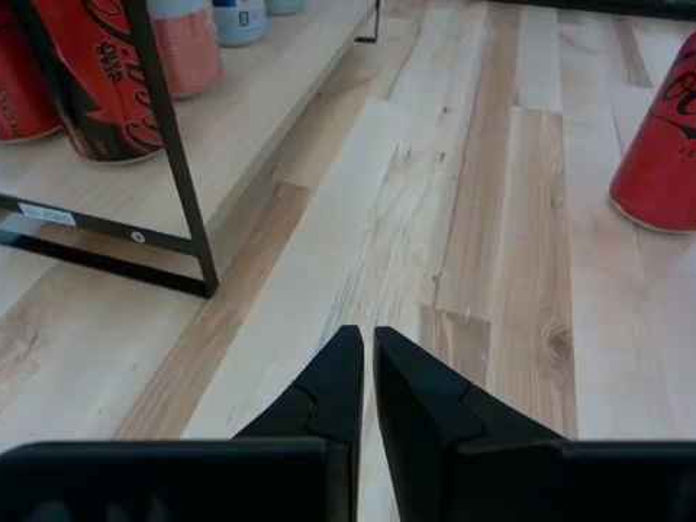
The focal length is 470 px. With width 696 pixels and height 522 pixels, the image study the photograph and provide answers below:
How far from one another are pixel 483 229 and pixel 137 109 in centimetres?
22.6

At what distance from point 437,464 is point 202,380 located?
18.8 centimetres

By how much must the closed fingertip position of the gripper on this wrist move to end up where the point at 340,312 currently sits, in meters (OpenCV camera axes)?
(-0.009, 0.009, 0.154)

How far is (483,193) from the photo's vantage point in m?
0.35

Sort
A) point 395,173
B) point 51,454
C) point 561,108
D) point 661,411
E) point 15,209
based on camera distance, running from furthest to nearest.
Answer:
point 561,108 → point 395,173 → point 15,209 → point 661,411 → point 51,454

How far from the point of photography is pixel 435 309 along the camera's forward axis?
268 millimetres

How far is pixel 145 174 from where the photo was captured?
269mm

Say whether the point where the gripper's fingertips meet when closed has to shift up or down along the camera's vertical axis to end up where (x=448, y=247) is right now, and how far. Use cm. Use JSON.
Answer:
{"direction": "up", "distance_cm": 2.9}

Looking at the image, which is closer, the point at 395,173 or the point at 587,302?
the point at 587,302

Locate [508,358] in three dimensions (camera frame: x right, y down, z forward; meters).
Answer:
(0.083, 0.051, 0.247)

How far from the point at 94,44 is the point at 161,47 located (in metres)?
0.08

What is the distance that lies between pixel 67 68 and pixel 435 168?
250mm

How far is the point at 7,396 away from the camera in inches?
8.55

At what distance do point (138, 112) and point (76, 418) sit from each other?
0.538ft

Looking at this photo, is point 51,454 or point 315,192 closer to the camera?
point 51,454

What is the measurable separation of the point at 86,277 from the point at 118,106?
0.10 meters

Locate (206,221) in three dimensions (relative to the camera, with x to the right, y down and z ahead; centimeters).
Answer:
(-7.5, -2.1, 24.3)

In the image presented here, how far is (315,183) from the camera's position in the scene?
1.133 ft

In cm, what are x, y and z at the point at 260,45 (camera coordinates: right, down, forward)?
(-7.7, -18.9, 40.8)

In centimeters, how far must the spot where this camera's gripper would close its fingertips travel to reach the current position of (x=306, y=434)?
5.2

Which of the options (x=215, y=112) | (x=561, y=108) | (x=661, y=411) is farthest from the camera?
(x=561, y=108)

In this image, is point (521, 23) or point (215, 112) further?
point (521, 23)

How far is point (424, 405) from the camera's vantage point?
0.07 meters

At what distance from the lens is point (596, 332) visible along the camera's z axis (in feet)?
0.86

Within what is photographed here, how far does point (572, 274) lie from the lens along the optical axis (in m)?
0.29

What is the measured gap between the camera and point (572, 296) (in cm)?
27.9

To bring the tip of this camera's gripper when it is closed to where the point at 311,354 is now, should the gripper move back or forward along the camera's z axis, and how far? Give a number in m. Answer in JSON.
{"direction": "forward", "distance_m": 0.133}
